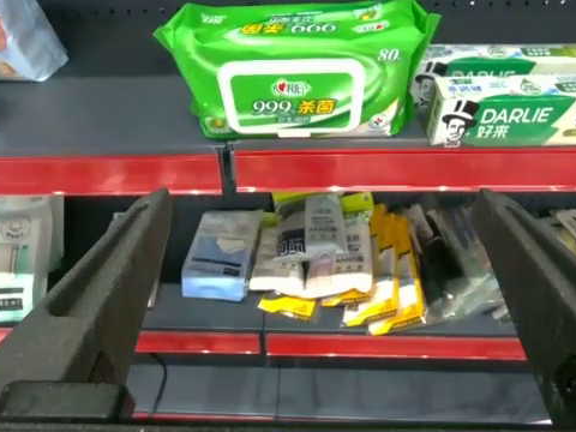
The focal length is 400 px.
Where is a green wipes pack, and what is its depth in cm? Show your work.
Location: (298, 70)
Opposite edges: (181, 71), (415, 67)
Size in the image = √((415 - 181)² + (71 - 67)²) = 234 px
True size ≈ 18.7 cm
Depth = focal length × true size / size in the image = 400 × 18.7 / 234 = 32.0 cm
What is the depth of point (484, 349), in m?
0.664
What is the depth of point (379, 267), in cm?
70.7
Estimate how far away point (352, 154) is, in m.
0.371
